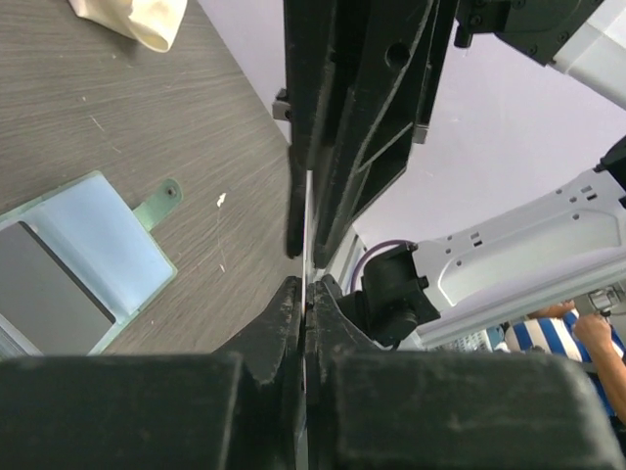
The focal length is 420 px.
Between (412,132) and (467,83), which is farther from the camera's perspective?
(467,83)

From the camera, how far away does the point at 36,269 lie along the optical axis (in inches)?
9.66

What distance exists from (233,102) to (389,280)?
1.147 ft

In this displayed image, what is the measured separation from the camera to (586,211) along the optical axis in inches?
14.68

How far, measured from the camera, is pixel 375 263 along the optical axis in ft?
1.54

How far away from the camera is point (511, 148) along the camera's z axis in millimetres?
672

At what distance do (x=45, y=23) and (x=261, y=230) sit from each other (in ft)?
0.95

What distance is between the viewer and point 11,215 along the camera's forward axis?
25.8 cm

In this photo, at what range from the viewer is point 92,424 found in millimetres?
30

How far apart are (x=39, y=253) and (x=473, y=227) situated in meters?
0.38

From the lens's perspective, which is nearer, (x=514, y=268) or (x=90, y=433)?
(x=90, y=433)

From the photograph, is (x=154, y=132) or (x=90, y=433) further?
(x=154, y=132)

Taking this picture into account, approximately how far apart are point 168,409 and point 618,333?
1.20 metres

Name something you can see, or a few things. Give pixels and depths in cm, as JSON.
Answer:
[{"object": "dark card", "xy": [22, 284], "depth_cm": 23.5}]

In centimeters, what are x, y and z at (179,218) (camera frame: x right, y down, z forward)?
(-12.6, -1.5, 39.7)

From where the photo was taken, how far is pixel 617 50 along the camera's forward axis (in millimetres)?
253

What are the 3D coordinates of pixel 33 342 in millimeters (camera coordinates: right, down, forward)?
(-151, 58, 224)

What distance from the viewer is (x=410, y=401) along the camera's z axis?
3.2 cm
